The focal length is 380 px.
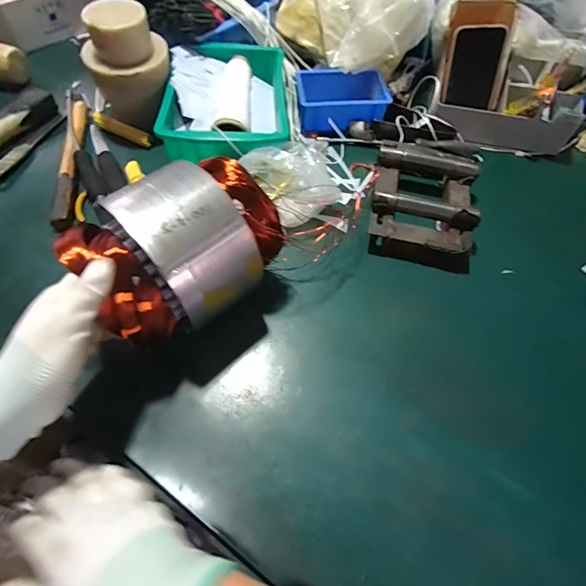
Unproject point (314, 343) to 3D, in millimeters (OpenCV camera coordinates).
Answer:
(25, 59, 438)

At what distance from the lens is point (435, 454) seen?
14.97 inches

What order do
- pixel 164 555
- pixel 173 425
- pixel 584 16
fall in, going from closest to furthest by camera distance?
pixel 164 555 < pixel 173 425 < pixel 584 16

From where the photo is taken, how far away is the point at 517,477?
0.38 metres

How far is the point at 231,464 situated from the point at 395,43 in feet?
2.09

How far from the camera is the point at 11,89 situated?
2.105 feet

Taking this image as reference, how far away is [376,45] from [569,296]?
0.47m

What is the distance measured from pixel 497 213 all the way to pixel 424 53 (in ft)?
1.05

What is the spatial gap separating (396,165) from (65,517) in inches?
21.34

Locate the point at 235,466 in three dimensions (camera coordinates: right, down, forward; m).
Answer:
(-0.055, 0.166, 0.362)

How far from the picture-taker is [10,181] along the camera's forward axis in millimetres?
544

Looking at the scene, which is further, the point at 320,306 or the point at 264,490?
the point at 320,306

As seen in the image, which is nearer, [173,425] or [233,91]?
[173,425]

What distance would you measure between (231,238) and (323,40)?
472 millimetres

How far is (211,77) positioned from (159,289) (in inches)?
16.77

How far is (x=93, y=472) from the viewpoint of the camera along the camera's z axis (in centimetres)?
31.4

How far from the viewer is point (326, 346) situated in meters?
0.44

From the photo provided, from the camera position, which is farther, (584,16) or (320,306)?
(584,16)

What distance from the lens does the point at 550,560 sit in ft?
1.09

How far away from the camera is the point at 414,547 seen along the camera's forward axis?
1.071ft

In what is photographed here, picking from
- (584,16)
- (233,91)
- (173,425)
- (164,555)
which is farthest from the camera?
(584,16)

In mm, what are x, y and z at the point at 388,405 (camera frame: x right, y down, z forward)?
(102, 120, 405)

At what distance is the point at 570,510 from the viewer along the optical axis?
36.6 cm
